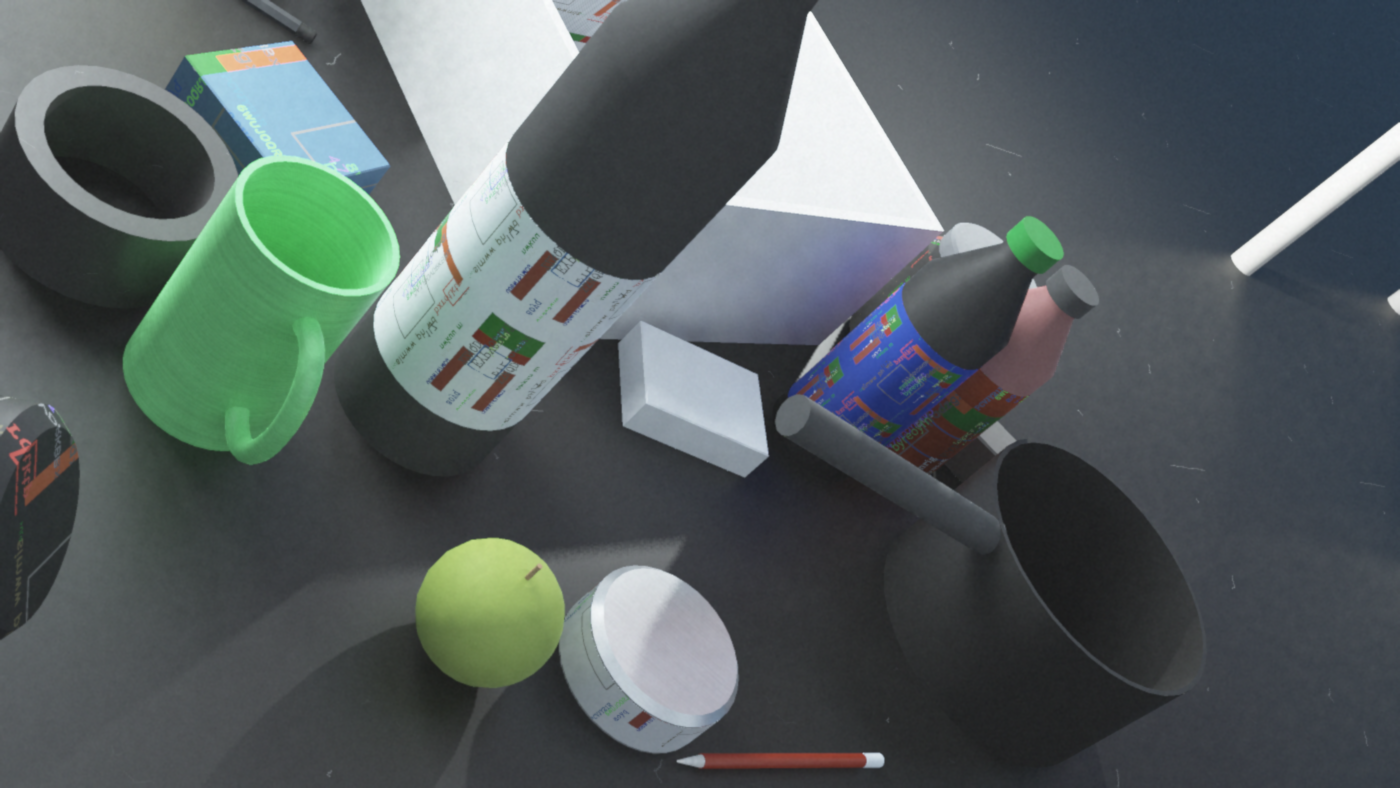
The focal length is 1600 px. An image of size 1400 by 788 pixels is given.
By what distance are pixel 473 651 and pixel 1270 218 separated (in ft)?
4.648

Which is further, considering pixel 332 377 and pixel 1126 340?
pixel 1126 340

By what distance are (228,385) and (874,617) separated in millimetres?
411

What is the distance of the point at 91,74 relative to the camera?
0.711 m

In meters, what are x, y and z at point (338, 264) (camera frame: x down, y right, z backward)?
(-0.056, -0.157, -0.694)

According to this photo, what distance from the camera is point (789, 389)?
3.195 ft

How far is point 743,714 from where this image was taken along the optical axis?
0.800 m

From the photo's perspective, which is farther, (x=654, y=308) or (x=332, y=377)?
(x=654, y=308)

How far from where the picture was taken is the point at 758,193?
1081 mm

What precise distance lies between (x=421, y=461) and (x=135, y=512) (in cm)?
14.4

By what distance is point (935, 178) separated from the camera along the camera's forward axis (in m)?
1.324

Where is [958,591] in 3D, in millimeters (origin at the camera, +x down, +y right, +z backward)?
(109, 143, -886)

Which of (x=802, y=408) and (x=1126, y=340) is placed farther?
(x=1126, y=340)

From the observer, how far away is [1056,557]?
1020 mm

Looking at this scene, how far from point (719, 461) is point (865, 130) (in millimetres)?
254

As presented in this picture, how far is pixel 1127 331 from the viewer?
1.383 metres

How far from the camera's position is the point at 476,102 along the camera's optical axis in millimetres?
887
